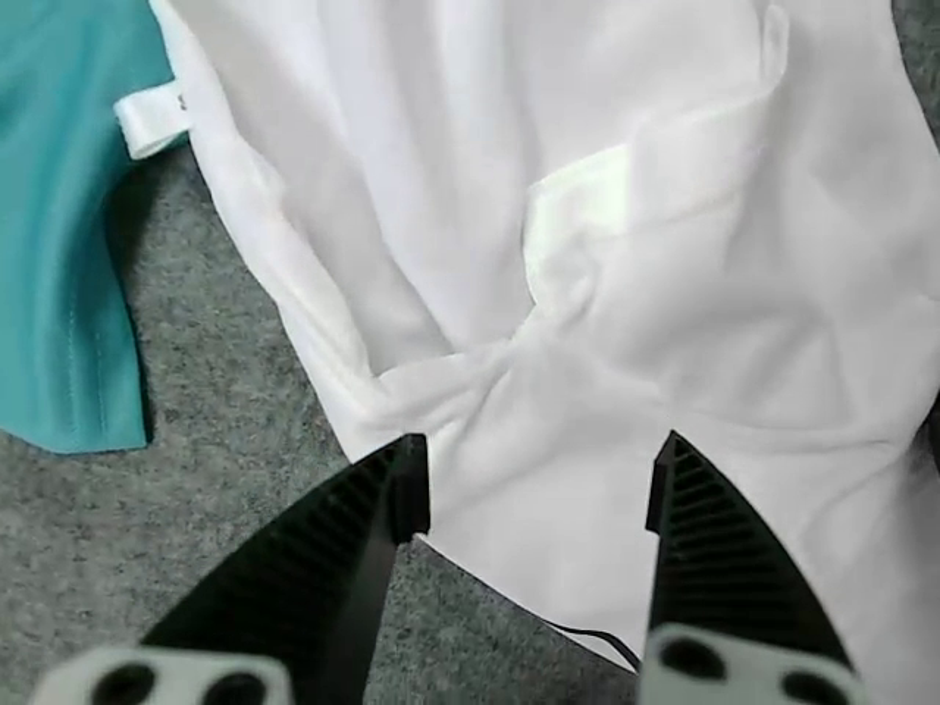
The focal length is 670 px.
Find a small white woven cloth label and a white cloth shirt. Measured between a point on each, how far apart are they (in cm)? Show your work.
Small white woven cloth label: pixel (149, 121), depth ≈ 16.6 cm
White cloth shirt: pixel (617, 265), depth ≈ 18.2 cm
Gap in the image plane ≈ 12.5 cm
Depth gap = 18.2 - 16.6 = 1.6 cm
Total distance = √(gap in the image plane² + depth gap²) = √(12.5² + 1.6²) = 12.6 cm
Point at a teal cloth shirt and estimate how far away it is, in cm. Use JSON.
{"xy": [59, 221], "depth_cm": 16.8}
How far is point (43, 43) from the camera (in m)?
0.164
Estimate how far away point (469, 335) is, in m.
0.186
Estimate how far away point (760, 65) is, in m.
0.169
